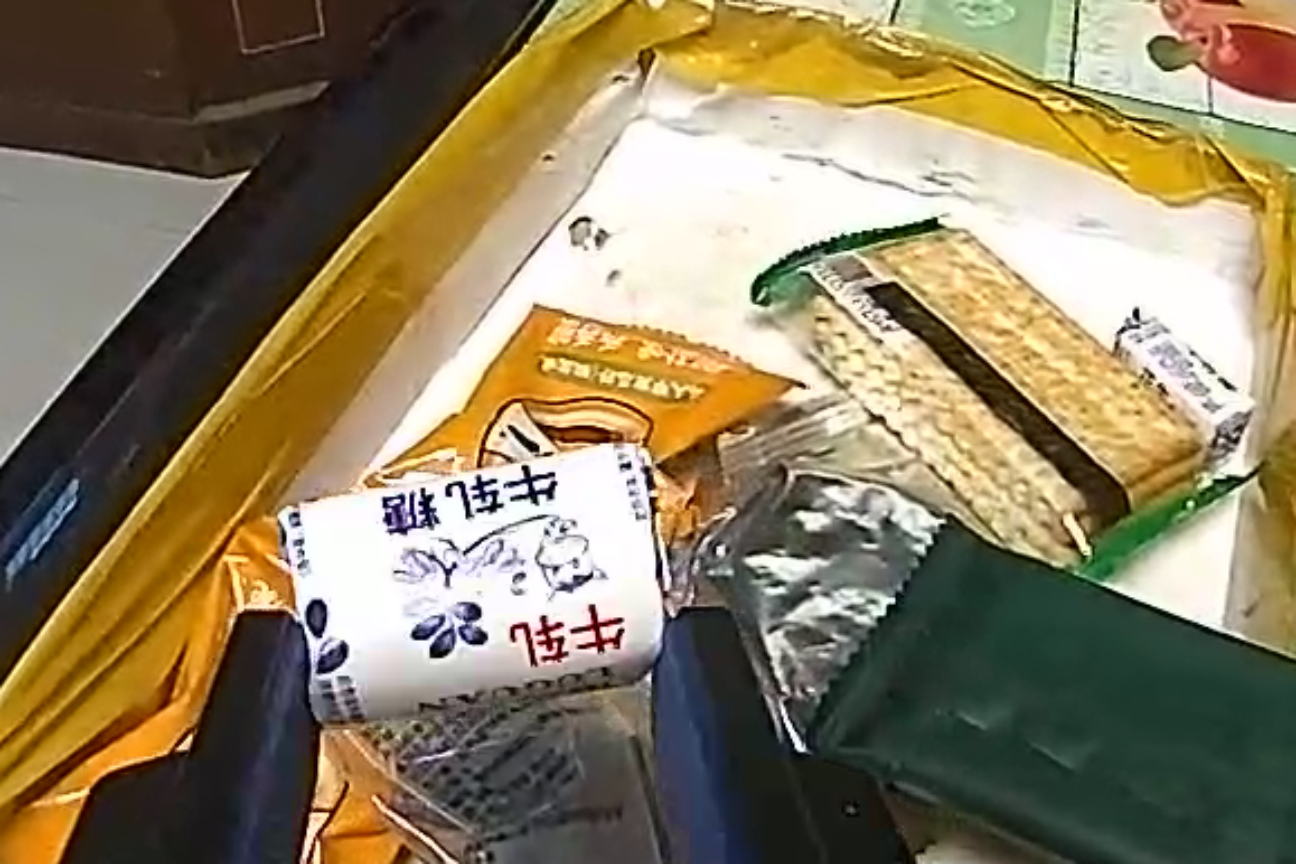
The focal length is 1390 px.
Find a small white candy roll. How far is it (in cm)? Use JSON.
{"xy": [477, 578], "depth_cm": 11.9}
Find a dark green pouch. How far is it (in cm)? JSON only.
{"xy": [1127, 755], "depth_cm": 18.3}
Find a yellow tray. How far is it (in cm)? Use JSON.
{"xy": [1283, 256], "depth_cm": 27.9}
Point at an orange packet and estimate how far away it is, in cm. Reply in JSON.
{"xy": [598, 395], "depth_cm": 28.2}
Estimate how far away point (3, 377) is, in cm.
145.5
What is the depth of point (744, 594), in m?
0.24
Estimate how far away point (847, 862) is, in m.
0.09
